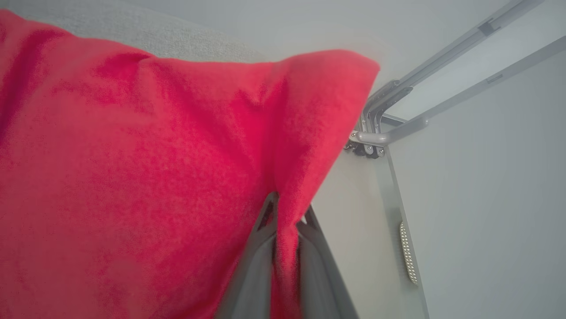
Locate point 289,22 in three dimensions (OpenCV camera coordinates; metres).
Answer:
(0.015, -0.345, 0.478)

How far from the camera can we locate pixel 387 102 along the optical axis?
2.253ft

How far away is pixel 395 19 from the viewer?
0.480 metres

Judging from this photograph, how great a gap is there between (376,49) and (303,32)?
0.201m

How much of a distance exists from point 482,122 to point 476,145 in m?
0.050

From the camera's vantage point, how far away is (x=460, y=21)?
0.470 meters

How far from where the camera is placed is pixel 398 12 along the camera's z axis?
0.462 metres

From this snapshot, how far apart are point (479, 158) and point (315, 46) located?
0.457 metres

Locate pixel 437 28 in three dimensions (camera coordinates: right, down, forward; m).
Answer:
(0.363, -0.348, 0.491)

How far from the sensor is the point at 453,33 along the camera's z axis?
506mm

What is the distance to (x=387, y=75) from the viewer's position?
64.0cm

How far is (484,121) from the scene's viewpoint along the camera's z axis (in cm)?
46.2

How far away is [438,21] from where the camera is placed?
1.560 feet

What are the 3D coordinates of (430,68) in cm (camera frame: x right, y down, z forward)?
(38.7, -28.6, 55.6)

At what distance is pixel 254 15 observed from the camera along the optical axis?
1.502 ft
